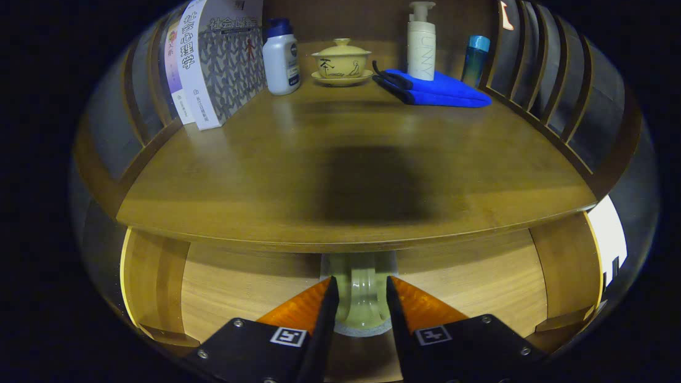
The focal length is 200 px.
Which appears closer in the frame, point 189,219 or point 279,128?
point 189,219

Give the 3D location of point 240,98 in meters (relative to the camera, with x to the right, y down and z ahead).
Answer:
(-0.129, -0.134, 0.205)

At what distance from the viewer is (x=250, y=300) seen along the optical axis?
0.558ft

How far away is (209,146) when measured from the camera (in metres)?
0.156

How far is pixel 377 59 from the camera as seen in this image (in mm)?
280

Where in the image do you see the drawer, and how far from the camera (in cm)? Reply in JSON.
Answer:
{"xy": [237, 286], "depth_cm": 18.0}

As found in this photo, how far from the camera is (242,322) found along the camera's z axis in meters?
0.064

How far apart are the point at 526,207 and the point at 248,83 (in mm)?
336

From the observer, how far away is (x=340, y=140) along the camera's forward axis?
0.148 meters

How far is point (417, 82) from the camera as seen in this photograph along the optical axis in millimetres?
199

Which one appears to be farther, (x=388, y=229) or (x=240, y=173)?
(x=240, y=173)

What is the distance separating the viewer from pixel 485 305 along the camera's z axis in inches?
5.81

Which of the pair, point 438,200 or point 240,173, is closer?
point 438,200

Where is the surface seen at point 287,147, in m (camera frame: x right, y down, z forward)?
(-0.040, -0.038, 0.144)

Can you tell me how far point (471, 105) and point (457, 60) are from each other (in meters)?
0.187

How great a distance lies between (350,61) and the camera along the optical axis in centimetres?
19.7

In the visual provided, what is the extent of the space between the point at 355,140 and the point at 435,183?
6.9cm

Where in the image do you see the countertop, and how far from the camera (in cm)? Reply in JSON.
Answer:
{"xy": [354, 170], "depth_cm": 12.4}

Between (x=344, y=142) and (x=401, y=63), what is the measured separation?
0.283m
